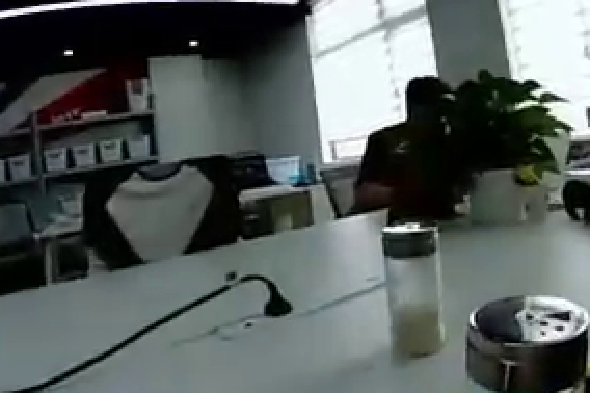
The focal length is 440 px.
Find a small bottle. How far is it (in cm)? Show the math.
Location: (414, 277)
Edges: (387, 292), (440, 287)
Apparent span = √((440 − 387)² + (292 − 287)²) = 53 px
True span ≈ 5.1 cm
Distance from the camera = focal length × true span / apparent span = 440 × 5.1 / 53 = 42.3 cm
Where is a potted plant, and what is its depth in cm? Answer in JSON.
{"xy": [505, 132], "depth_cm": 92.9}
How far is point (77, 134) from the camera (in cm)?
443.3
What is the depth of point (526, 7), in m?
2.324
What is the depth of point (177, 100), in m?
4.967
